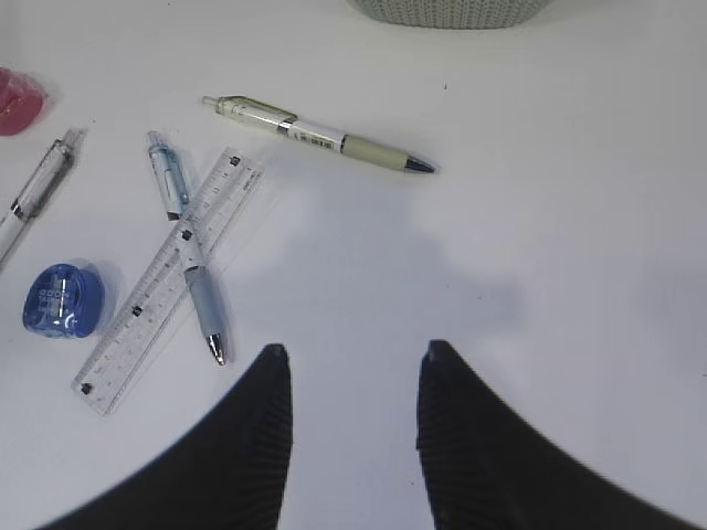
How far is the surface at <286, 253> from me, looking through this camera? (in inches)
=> The estimated depth of the surface at <286, 253> from the camera is 12.0 inches.
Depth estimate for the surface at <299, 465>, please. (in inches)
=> The camera sees the surface at <299, 465> at a depth of 10.8 inches.
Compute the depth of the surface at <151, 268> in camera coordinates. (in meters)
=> Relative to the camera, the surface at <151, 268> sits at a depth of 0.308 meters.
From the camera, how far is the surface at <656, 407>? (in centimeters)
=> The surface at <656, 407> has a depth from the camera of 25.9 centimeters.
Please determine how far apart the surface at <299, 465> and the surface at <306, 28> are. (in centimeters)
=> Measured in 3D, the distance from the surface at <299, 465> to the surface at <306, 28> is 25.9 centimeters.
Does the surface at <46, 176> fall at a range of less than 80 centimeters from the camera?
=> yes
